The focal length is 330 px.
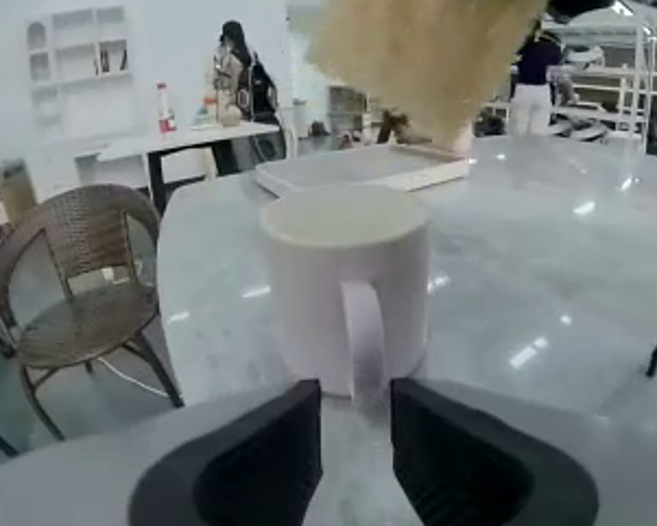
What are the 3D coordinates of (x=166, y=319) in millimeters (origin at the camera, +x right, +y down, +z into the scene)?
(-119, 43, 233)

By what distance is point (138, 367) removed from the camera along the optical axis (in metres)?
1.174

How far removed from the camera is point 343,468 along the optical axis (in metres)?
0.134

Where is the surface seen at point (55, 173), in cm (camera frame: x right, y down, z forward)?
(-233.0, -68.3, 232.0)

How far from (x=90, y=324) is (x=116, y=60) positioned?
108.47 inches

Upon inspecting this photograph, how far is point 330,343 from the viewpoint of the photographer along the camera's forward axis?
5.89 inches

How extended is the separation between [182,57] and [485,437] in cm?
351.0

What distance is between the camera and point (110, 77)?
235.8 cm

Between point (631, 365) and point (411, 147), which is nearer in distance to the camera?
point (631, 365)

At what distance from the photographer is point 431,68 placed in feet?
0.338

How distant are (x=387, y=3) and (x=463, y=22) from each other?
2.8 cm

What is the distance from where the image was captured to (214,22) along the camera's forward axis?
2.641 meters

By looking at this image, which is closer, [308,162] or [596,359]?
[596,359]

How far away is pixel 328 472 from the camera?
0.133 metres

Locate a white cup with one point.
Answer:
(341,278)

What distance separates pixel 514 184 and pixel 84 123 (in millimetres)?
3287

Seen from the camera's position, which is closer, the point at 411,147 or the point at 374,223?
the point at 374,223

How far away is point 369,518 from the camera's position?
0.374 ft
